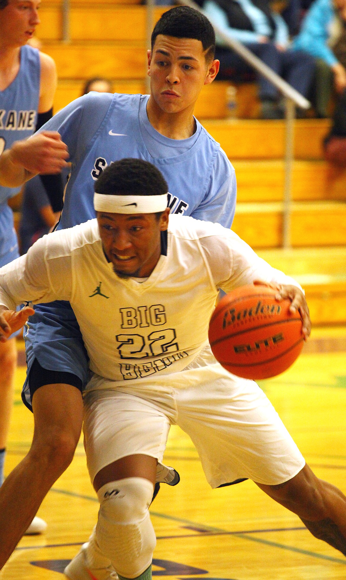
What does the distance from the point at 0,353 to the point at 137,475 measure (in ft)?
7.44

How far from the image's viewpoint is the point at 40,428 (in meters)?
5.02

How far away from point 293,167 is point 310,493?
1111 centimetres

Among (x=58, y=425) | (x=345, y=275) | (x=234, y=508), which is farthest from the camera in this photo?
(x=345, y=275)

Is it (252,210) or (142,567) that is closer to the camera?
(142,567)

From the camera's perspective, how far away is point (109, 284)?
507 centimetres

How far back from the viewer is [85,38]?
55.7 feet

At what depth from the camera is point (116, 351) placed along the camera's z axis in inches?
209

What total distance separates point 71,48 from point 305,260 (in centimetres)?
331

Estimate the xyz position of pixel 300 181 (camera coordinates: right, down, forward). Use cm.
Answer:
(131, -112, 1655)

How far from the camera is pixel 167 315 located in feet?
17.1

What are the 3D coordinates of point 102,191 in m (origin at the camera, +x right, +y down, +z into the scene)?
(-0.21, -0.30, 4.86)

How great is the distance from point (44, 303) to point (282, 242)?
32.5 feet

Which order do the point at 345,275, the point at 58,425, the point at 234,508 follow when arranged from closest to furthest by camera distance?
1. the point at 58,425
2. the point at 234,508
3. the point at 345,275

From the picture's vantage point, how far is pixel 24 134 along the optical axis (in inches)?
280

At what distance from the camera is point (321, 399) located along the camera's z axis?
1077 cm

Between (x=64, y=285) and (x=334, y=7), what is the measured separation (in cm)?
1265

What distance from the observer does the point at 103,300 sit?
5.11 metres

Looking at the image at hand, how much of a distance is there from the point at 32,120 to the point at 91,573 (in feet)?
7.18

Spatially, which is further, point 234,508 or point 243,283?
point 234,508

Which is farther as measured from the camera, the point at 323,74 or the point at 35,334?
the point at 323,74

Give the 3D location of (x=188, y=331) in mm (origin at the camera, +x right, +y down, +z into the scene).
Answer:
(53, 140, 5406)

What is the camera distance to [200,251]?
5125mm
